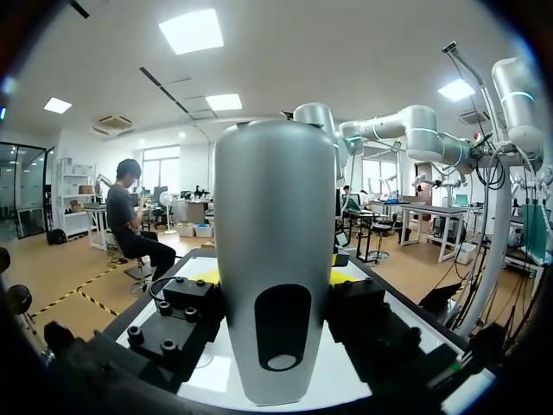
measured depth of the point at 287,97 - 9 ft
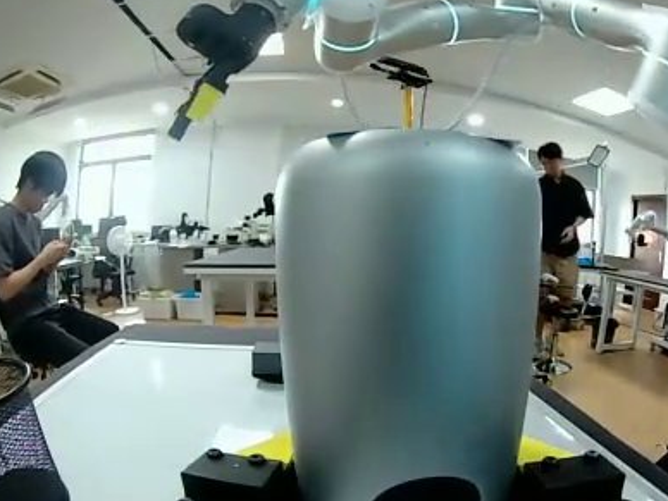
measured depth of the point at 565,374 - 7 ft
